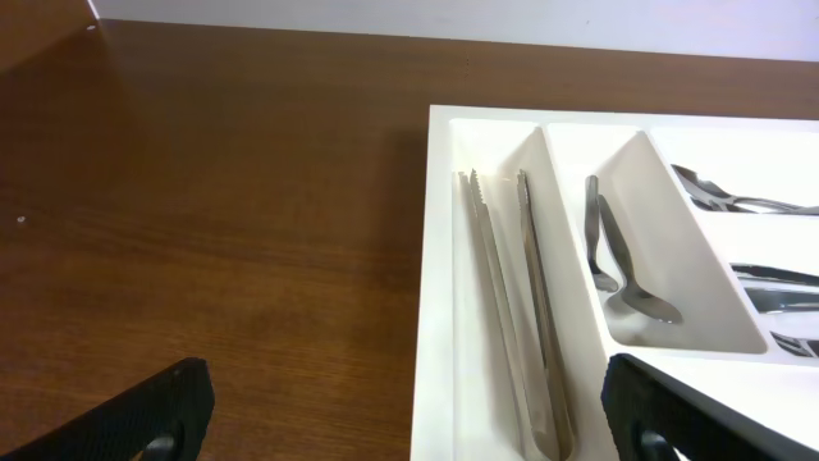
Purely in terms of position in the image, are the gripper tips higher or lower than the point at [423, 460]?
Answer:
The gripper tips are higher in the image.
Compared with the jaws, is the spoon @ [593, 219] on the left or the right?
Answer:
From what I can see, right.
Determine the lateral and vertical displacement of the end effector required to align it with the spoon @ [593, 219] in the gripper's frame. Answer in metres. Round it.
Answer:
It's 0.14 metres to the right and 0.06 metres down.
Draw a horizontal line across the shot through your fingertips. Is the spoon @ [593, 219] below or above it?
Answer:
In the shot, the spoon @ [593, 219] is above the fingertips.
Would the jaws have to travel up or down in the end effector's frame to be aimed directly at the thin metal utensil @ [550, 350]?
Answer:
It's down in the gripper's frame.
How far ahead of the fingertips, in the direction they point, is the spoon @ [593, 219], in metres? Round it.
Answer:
I'd say 0.23 metres.
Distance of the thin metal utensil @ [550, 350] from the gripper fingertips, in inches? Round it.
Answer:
7 inches from the fingertips.
